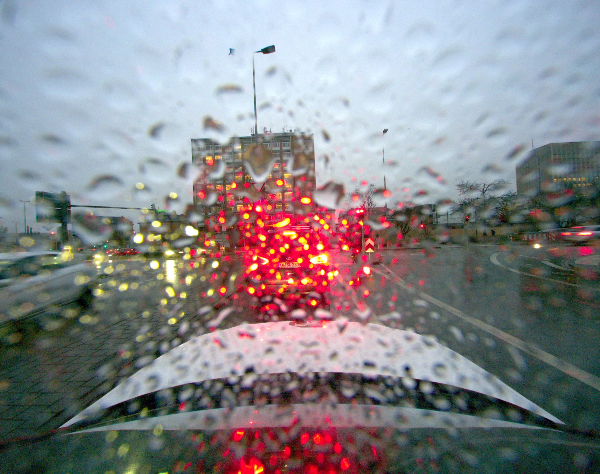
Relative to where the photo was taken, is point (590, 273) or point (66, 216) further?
point (66, 216)

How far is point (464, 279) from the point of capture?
7.46 metres

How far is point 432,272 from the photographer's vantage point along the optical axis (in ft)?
29.0

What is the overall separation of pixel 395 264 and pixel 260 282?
9319mm

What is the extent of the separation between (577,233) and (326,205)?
18.7 metres

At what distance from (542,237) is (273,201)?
87.5 feet

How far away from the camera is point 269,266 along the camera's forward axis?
4794 millimetres

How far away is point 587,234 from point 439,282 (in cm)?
1871

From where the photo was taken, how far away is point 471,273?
849cm

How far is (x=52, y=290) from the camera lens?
465 cm

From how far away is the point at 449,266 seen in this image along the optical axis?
1049cm

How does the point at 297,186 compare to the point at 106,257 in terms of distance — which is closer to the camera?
the point at 106,257

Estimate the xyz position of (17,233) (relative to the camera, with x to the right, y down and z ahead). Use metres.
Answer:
(-65.48, -0.47, 51.21)

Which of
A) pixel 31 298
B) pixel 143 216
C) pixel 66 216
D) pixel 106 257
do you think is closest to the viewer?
pixel 31 298

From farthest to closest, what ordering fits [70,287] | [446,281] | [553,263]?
[553,263] > [446,281] > [70,287]

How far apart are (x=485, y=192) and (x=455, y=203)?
21.3 ft

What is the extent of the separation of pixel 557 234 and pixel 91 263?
3390 centimetres

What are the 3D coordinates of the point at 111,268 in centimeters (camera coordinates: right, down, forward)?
(-524, 87, 611)

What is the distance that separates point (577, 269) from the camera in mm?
8531

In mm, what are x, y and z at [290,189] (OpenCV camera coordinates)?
(-801, -2626, 12992)

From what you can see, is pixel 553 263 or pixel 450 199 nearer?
pixel 553 263

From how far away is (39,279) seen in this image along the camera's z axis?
14.4ft

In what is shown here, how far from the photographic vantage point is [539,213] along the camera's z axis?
54.8m
